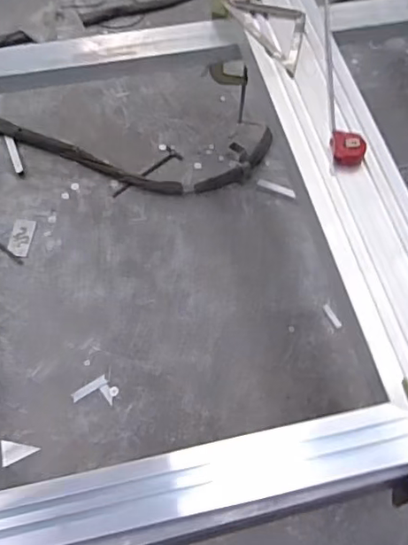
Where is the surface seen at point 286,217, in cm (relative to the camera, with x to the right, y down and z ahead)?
(26.9, -16.9, 185.1)

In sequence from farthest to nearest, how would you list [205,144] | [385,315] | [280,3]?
1. [205,144]
2. [280,3]
3. [385,315]

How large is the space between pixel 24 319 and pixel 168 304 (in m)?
0.452

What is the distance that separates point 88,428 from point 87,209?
2.458 ft

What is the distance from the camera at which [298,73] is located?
1.346 meters

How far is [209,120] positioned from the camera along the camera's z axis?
2.148 meters

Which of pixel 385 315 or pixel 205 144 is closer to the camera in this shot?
pixel 385 315

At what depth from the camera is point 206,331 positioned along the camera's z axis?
1666mm

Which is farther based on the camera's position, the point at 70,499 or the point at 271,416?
the point at 271,416

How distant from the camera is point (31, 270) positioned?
1764 millimetres

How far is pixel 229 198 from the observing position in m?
1.924

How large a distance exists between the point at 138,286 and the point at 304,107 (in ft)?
2.445

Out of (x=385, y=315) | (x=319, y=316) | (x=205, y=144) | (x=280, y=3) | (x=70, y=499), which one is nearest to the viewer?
(x=70, y=499)

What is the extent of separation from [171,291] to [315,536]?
812mm

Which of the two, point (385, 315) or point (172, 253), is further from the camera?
point (172, 253)

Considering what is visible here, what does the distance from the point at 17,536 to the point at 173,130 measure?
62.14 inches

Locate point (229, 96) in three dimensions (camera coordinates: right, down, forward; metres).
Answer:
(0.096, -0.640, 2.152)

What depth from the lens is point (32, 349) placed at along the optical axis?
5.291ft

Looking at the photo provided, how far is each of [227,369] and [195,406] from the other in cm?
14.7

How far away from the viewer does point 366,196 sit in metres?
1.150

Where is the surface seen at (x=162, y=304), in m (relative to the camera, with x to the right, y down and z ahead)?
(-0.126, 0.105, 1.689)

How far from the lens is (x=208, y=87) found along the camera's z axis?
7.228ft

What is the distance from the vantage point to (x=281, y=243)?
182.8 cm
